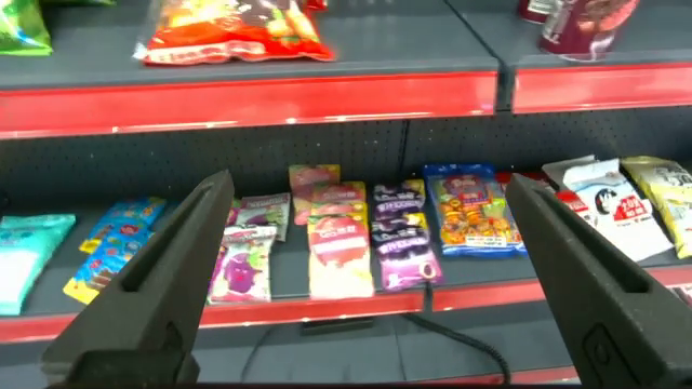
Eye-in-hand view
[INFO] camera depth of point [257, 212]: 75.3 cm
[INFO] point [69, 187] depth: 79.2 cm
[INFO] point [535, 105] z-depth: 34.4 cm
[INFO] closer: point [397, 287] or point [55, 65]: point [55, 65]
[INFO] measured distance point [189, 106] to point [257, 212]: 44.7 cm
